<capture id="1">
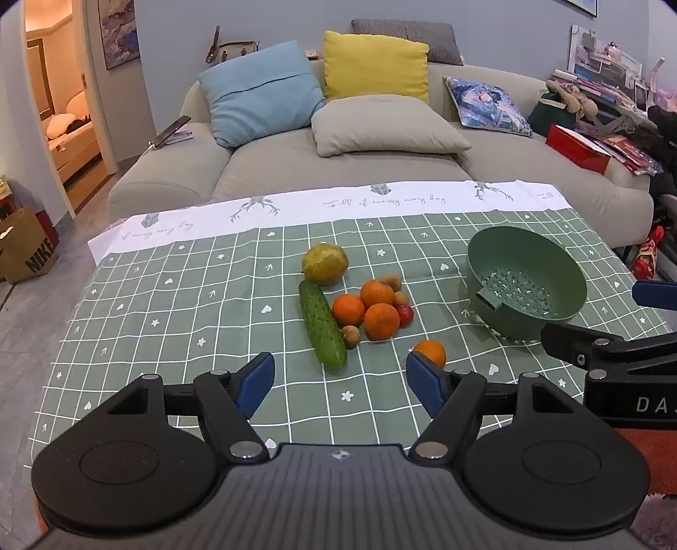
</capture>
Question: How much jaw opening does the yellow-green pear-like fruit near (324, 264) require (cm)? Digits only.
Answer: 6.4

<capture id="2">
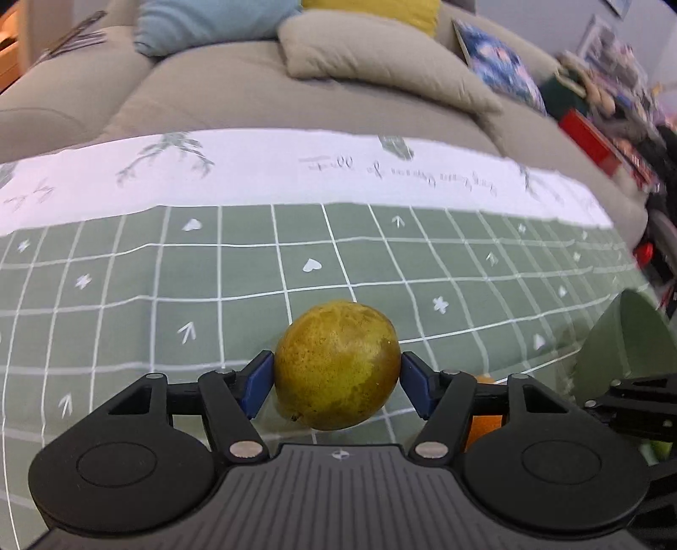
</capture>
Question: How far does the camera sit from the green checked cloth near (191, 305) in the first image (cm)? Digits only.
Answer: 46.1

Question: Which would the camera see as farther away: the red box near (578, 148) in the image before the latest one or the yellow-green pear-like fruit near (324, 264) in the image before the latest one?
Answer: red box

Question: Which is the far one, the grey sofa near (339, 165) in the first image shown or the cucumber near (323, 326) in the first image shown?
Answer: grey sofa

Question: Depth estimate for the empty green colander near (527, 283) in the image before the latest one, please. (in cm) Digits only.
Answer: 46.6

